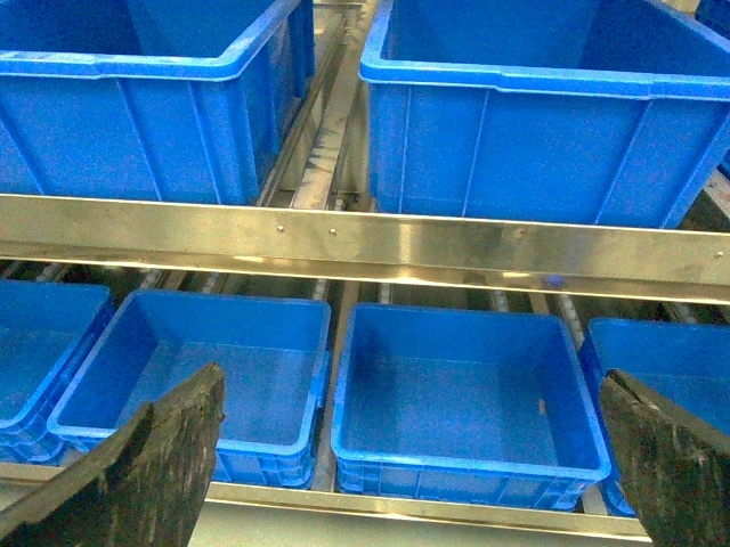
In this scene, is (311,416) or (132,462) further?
(311,416)

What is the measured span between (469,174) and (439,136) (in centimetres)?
4.9

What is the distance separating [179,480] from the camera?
3.15 inches

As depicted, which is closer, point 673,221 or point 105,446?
point 105,446

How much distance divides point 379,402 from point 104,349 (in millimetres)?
516

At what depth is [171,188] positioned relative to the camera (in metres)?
0.48

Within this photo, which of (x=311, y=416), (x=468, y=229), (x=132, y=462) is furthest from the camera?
(x=311, y=416)

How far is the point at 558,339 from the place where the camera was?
84.4 cm

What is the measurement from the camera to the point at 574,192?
438 millimetres

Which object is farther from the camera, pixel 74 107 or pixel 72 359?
pixel 72 359

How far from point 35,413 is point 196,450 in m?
0.86

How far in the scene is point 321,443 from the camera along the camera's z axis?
2.607ft

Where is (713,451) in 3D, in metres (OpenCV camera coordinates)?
(0.057, 0.028, 0.073)

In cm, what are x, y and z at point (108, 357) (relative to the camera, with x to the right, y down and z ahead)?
(-47.3, 14.3, 83.4)

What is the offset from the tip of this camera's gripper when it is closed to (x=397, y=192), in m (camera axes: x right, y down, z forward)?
(0.024, -0.110, 0.358)

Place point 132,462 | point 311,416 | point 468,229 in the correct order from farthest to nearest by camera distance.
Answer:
point 311,416 → point 468,229 → point 132,462

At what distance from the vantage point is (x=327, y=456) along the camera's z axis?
2.579 feet

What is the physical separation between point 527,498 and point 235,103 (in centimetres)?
71.4

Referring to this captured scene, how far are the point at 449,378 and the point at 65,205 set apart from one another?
2.289 ft

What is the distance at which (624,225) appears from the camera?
1.505 ft

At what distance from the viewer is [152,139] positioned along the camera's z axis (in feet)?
1.44

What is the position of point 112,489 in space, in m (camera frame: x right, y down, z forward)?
(-0.036, 0.030, 0.064)

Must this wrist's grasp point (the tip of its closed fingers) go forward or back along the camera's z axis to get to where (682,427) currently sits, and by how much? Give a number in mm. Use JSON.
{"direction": "back", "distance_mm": 23}

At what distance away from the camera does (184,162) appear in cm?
45.4

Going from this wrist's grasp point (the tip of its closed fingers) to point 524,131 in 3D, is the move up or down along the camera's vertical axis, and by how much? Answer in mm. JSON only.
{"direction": "up", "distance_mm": 153}

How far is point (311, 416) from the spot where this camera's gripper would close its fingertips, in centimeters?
67.5
